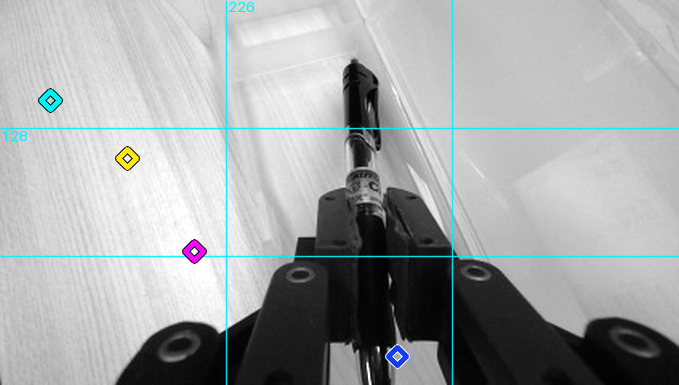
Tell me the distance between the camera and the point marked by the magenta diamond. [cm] 14.6 cm
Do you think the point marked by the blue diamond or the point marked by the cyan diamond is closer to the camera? The point marked by the blue diamond
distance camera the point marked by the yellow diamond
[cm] 16.4 cm
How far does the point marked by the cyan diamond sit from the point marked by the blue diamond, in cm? 20.7 cm
